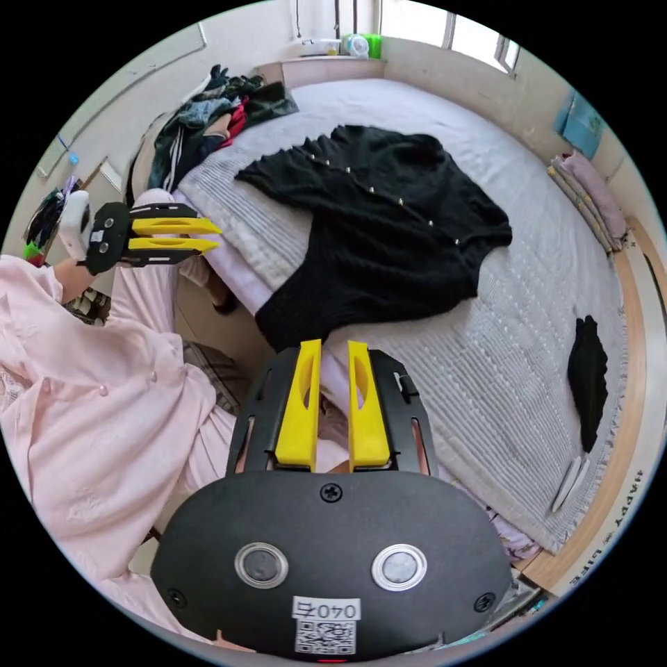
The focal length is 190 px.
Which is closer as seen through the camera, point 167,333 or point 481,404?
point 481,404

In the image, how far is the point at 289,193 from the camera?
0.263 meters

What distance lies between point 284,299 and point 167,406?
0.812 ft

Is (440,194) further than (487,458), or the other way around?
(440,194)

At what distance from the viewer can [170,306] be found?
345mm

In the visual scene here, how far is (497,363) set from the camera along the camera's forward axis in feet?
0.700

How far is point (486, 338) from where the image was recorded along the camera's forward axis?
22.1 centimetres

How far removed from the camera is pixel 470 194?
27.2cm

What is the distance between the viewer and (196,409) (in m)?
0.259

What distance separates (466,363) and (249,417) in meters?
0.254

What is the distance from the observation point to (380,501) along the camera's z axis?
4.1 cm

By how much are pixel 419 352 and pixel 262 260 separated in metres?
0.246

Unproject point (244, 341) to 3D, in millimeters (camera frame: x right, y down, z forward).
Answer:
(-349, 10, 702)

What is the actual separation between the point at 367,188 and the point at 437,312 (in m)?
0.229

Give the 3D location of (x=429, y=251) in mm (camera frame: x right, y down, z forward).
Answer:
(132, -122, 235)

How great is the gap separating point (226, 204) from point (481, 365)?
503 millimetres

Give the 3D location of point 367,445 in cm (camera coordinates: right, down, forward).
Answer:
(1.2, 3.8, 6.2)

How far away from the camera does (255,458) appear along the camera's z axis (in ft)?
0.182

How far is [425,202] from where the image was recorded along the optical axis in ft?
0.850

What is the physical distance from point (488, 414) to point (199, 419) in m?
0.437
